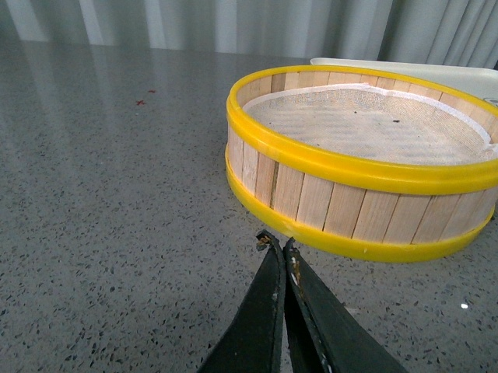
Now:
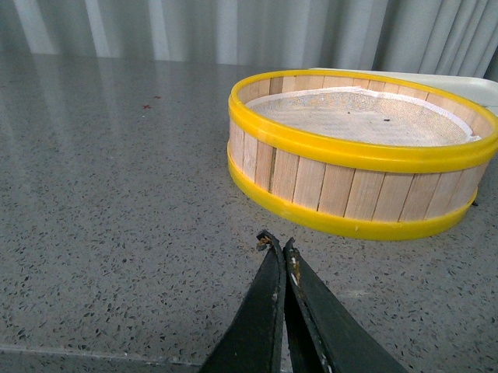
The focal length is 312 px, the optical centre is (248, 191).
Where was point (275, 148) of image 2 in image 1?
[277, 163]
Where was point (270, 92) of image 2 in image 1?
[271, 90]
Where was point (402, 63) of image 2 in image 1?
[410, 51]
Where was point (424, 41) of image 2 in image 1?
[433, 29]
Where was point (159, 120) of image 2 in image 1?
[153, 117]
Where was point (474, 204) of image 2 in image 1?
[491, 219]
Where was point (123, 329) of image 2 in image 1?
out of view
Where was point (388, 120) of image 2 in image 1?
[398, 121]
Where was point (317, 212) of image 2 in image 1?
[323, 232]
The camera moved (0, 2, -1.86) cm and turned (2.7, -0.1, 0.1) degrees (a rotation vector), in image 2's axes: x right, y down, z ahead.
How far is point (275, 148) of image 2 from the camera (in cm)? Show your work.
Same point in image 1: (277, 163)
Lens distortion: small
With the camera's turn undone = (277, 163) rotated by (-2.7, 0.1, -0.1) degrees = (277, 178)
Disparity in y = 178 - 148 = 30 px
Pixels from centre = 178 - 191 = -13 px
Depth = (focal length * move down - pixels from centre * move ahead) / disparity = (312 * 2 - (-13) * (-1.86)) / 30 = (624 - 24.18) / 30 = 599.82 / 30 = 20.0 cm
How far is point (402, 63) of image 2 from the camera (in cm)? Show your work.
Same point in image 1: (410, 51)
Lens distortion: small
With the camera's turn undone = (410, 51) rotated by (-2.7, 0.1, -0.1) degrees = (407, 68)
Disparity in x = 407 - 402 = 5 px, too small to triangulate
Depth by eye: about 70.2 cm
